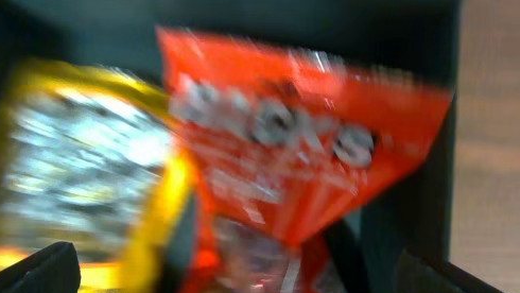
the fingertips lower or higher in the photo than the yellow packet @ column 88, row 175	lower
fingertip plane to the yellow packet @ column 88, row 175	2.6 inches
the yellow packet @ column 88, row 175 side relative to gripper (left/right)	left
